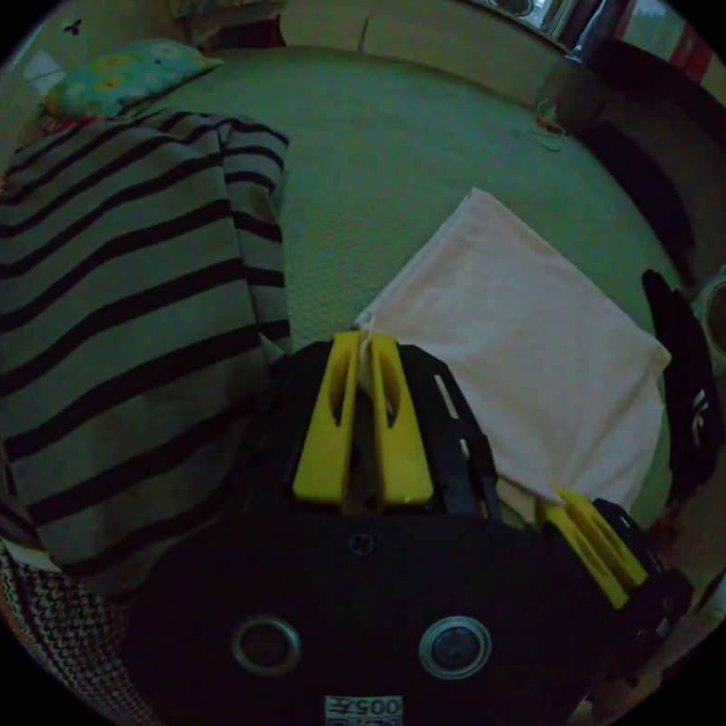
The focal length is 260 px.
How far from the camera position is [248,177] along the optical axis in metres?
0.171

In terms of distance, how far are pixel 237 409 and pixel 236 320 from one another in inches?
2.26

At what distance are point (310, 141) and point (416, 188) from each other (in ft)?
0.651

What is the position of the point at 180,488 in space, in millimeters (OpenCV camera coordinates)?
(-110, 77, 121)

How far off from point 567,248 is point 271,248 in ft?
1.572

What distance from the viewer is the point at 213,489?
5.32 inches

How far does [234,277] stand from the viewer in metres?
0.154

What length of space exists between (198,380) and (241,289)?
0.214ft

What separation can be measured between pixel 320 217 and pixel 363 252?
0.071 m

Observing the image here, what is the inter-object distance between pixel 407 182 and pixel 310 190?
0.475ft

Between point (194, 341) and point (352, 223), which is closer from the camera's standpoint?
point (194, 341)

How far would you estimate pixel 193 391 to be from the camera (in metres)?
0.133

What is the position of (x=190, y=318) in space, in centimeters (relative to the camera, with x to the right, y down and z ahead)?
(-10.6, -2.7, 13.5)

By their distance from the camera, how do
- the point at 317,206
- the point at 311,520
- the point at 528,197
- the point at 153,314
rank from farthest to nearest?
the point at 528,197
the point at 317,206
the point at 153,314
the point at 311,520

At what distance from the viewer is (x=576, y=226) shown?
379 mm

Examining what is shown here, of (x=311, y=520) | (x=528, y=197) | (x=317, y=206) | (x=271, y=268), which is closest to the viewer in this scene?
(x=311, y=520)

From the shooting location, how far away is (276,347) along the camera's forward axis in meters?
0.185

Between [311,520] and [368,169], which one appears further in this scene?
[368,169]

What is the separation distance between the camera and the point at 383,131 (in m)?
0.359

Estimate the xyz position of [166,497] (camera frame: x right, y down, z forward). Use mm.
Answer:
(-119, 83, 116)

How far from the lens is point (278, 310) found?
209 millimetres

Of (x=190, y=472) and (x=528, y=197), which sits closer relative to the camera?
(x=190, y=472)

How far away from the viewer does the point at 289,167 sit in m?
0.289
